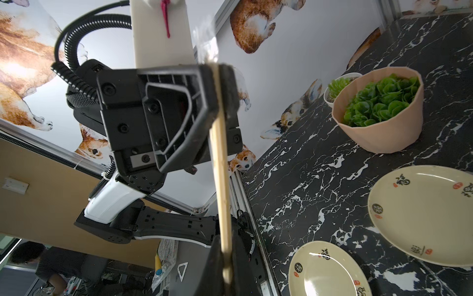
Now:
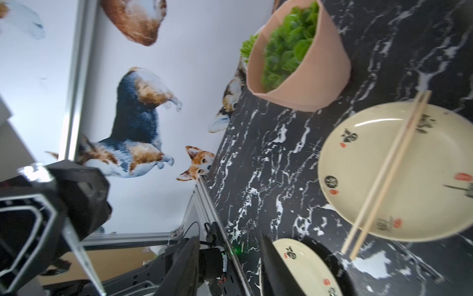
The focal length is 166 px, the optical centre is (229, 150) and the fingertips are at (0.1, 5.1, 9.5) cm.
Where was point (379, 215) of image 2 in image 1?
[414, 242]
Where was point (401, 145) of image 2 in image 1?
[446, 199]
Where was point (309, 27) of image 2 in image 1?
[406, 93]
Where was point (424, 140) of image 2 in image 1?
[465, 201]
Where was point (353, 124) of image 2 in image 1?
[410, 172]
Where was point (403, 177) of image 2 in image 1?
[442, 221]
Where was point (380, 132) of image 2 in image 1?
[431, 184]
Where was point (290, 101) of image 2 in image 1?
[367, 140]
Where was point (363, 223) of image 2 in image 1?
[401, 244]
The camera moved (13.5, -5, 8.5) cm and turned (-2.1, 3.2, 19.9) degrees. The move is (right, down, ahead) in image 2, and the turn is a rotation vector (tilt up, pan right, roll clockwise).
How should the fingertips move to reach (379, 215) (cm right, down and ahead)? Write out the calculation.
In image 1: (414, 242)
Lens distortion: small, but non-square pixels can throw off triangulation
Depth ≈ 19.9 cm
Right of the camera ≈ 18.0 cm
Down from the camera ≈ 7.3 cm
From the fingertips = (right, down, depth) - fingertips = (18.0, 7.3, 19.9) - (0.1, 5.1, 9.5) = (17.9, 2.2, 10.4) cm
Between the fingers? no
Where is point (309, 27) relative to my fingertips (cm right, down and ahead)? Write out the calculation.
In image 1: (406, 93)
Lens distortion: small
With the camera's turn undone = (406, 93) rotated by (2.1, -3.2, -19.9) degrees = (361, 36)
Disparity in x = 361 - 309 = 52 px
Pixels from centre = 361 - 229 = 132 px
Depth = (focal length · move right - pixels from centre · move ahead) / disparity = (166 · 13.5 - 132 · 8.5) / 52 = (2241 - 1122) / 52 = 1119 / 52 = 21.5 cm
Right of the camera ≈ 10.5 cm
Down from the camera ≈ -14.9 cm
From the fingertips = (right, down, depth) - fingertips = (10.5, -14.9, 21.5) - (0.1, 5.1, 9.5) = (10.4, -20.0, 12.0) cm
Between the fingers? no
